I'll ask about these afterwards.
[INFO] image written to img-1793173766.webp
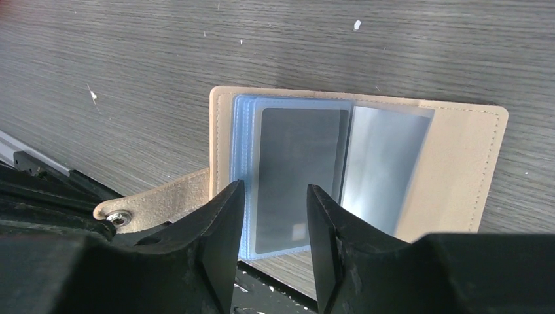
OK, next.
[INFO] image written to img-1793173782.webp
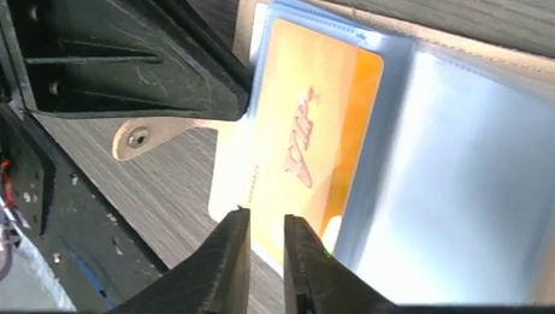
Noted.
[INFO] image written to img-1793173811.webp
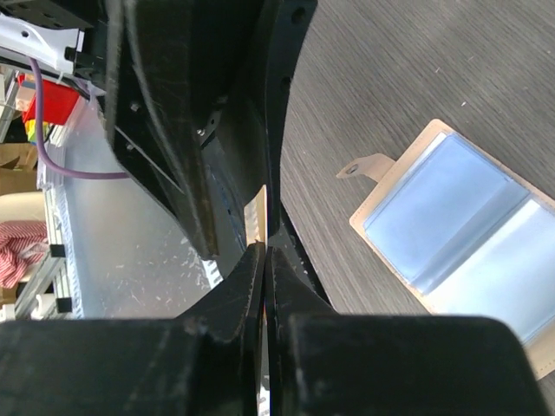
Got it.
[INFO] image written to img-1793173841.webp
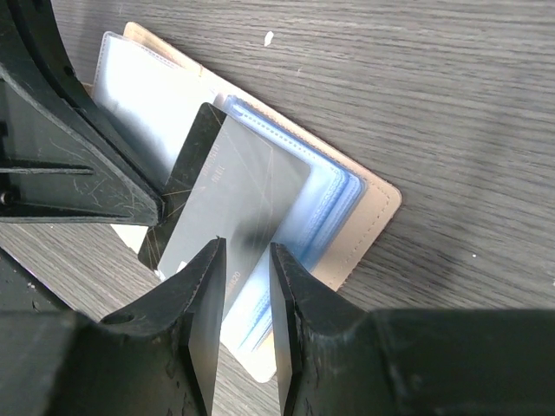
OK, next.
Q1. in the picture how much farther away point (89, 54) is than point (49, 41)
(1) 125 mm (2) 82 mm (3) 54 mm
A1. 3

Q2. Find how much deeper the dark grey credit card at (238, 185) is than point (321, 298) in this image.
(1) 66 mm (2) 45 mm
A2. 1

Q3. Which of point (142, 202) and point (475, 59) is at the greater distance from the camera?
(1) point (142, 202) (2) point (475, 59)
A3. 1

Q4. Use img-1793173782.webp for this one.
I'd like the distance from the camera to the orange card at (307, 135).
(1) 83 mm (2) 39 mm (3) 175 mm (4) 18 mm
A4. 3

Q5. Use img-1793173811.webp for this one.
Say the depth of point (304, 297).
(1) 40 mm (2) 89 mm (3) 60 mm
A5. 2

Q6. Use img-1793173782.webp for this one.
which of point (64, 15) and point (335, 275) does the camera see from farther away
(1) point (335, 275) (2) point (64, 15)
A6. 2

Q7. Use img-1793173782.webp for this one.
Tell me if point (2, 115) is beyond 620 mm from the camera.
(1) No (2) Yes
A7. 1

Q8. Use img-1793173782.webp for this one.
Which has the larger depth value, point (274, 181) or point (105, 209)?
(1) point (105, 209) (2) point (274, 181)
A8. 1

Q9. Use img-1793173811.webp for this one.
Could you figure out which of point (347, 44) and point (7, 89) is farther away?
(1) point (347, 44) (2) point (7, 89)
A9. 2

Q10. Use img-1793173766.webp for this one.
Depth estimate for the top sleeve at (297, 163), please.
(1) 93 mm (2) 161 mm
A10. 2

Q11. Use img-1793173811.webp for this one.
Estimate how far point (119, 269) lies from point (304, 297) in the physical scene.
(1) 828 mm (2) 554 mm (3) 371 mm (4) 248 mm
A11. 2

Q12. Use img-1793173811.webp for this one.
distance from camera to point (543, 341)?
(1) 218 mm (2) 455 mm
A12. 1

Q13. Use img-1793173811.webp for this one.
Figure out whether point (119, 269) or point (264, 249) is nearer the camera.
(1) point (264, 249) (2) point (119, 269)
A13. 1

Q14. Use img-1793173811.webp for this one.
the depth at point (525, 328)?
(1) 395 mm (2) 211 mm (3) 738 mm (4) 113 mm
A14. 2

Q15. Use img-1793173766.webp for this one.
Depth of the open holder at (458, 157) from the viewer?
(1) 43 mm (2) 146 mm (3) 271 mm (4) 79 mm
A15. 2

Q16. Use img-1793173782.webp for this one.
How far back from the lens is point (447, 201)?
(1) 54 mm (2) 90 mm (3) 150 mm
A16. 3

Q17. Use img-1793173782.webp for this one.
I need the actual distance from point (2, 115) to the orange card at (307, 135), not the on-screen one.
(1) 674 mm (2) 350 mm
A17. 2

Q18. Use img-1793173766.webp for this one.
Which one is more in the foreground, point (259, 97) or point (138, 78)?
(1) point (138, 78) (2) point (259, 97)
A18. 2

